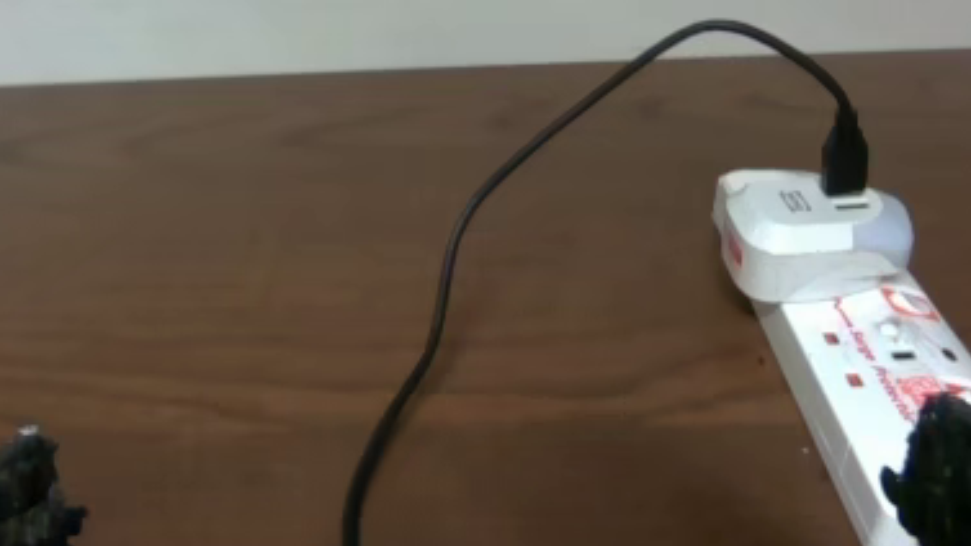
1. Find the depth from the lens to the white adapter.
~31.5 centimetres
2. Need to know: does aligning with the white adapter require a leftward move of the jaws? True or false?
false
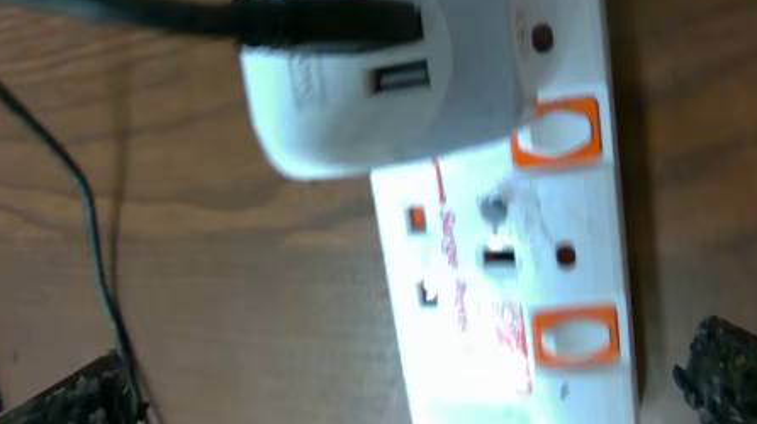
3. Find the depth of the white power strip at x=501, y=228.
~14.3 centimetres
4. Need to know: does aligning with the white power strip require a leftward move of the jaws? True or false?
false
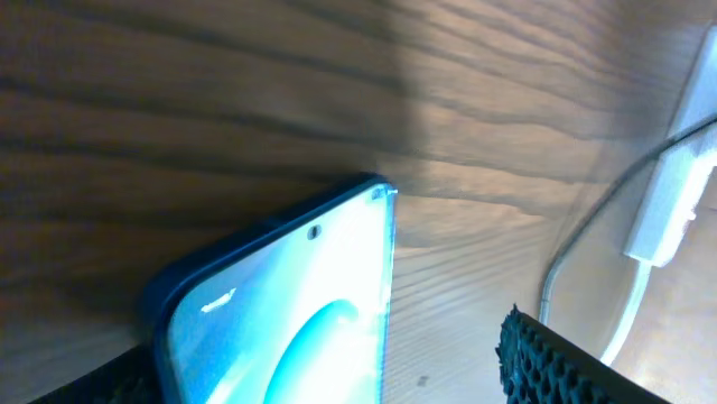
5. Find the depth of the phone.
~8.4 centimetres
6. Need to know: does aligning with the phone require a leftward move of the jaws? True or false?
true
